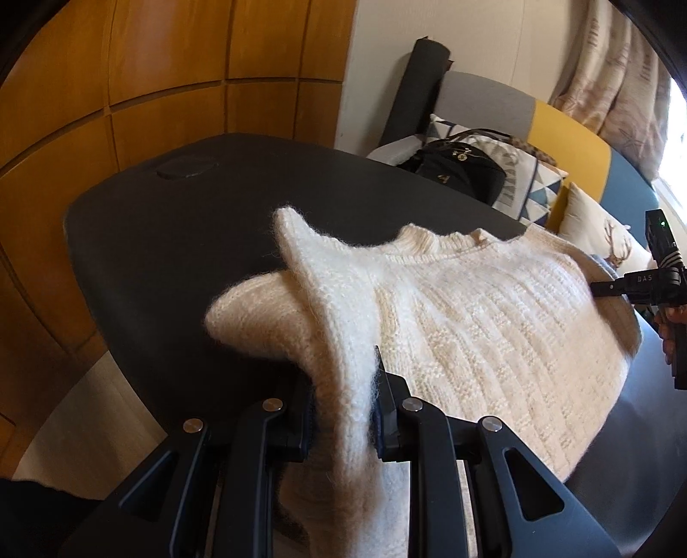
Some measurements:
Ranking pixel <368, 505> and pixel <514, 115> by depth, the farther comes out as pixel <514, 115>.
Pixel <368, 93> is at a depth of one thousand sixty-nine millimetres.
Pixel <368, 505> lies at a distance from pixel <329, 373> of about fifty-seven millimetres.
Weighing pixel <329, 373> against pixel <465, 200> for camera distance, the nearer is pixel <329, 373>.
Pixel <227, 373> and pixel <514, 115> sit about one thousand eighty-six millimetres from each other.
Seen from the camera, pixel <227, 373> lies at a depth of one hundred sixty-one millimetres.
